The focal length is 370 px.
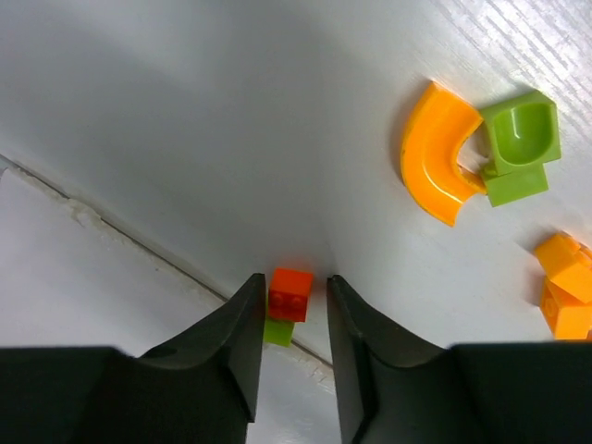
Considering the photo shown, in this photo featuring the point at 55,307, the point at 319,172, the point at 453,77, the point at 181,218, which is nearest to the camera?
the point at 453,77

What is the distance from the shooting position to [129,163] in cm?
13.3

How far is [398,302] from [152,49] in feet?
0.412

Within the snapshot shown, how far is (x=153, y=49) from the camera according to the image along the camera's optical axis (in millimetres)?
109

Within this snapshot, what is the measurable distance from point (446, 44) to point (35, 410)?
0.358ft

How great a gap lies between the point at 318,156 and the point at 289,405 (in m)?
0.141

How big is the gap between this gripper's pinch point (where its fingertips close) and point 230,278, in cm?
3.0

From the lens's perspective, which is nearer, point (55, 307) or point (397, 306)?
point (397, 306)

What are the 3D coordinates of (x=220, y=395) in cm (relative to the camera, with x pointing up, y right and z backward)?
(-3.1, -1.5, -6.7)

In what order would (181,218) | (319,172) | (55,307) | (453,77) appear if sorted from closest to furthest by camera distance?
(453,77) → (319,172) → (181,218) → (55,307)

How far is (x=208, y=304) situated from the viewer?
0.162 meters

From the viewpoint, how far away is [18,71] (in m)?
0.121

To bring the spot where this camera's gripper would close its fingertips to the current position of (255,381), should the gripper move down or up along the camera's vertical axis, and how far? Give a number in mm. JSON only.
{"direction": "down", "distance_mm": 28}

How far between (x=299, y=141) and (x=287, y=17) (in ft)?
0.117

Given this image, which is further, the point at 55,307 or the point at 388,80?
the point at 55,307

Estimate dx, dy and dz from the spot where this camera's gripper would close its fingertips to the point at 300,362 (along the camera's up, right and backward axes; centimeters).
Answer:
(-4.3, 0.2, -2.4)

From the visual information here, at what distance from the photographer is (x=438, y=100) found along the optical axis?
0.328 ft

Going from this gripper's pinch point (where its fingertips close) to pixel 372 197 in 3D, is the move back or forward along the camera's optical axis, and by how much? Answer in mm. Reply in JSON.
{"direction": "back", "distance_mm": 25}

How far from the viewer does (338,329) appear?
113mm

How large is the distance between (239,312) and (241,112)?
2.43 inches

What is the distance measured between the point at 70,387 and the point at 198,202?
0.362 feet

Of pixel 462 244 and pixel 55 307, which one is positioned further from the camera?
pixel 55 307

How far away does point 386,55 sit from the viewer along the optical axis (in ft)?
0.325

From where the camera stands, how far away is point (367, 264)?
14.0 centimetres

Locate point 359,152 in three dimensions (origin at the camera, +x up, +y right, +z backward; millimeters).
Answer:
(24, 18, -116)

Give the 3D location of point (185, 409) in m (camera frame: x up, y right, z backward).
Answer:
(-0.027, -0.017, -0.054)

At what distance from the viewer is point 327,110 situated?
110 millimetres
